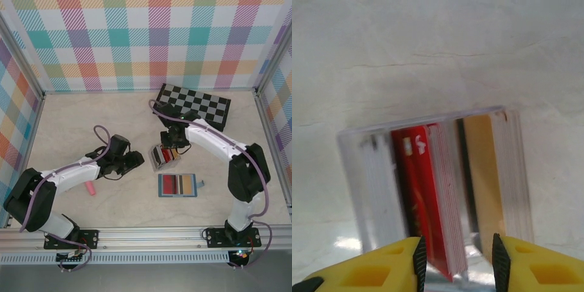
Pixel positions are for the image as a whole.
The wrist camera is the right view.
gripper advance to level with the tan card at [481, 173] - 4.3 cm.
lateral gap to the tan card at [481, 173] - 1.1 cm to the right.
